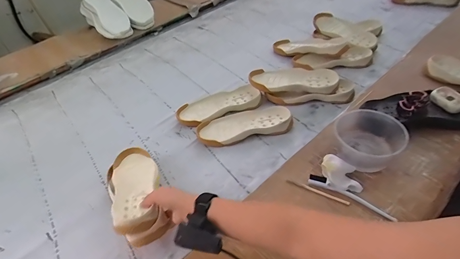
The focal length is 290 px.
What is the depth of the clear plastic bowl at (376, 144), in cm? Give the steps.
Opposite edges: (334, 135), (409, 135)
Real size ≈ 15.6 cm
Apparent size = 409 - 334 = 75 px
Distance from the camera = focal length · real size / apparent size = 290 · 15.6 / 75 = 60.3 cm
